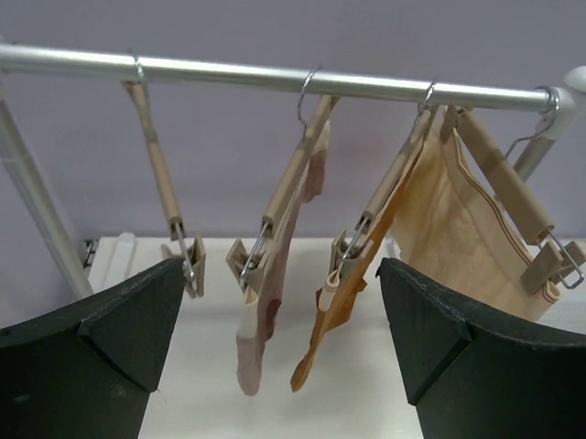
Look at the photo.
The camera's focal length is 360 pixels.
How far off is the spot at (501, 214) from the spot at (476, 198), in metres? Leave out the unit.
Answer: 0.045
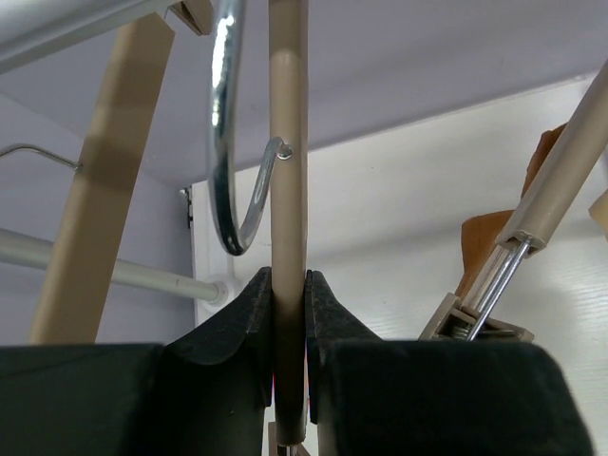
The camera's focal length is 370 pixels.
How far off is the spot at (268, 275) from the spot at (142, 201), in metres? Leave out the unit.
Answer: 0.484
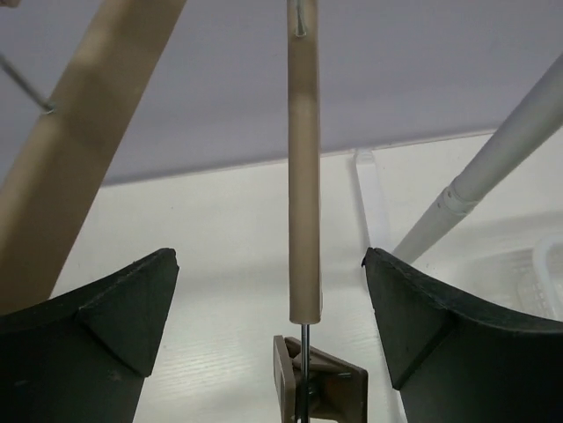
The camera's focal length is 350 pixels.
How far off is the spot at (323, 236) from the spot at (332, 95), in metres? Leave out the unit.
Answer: 0.189
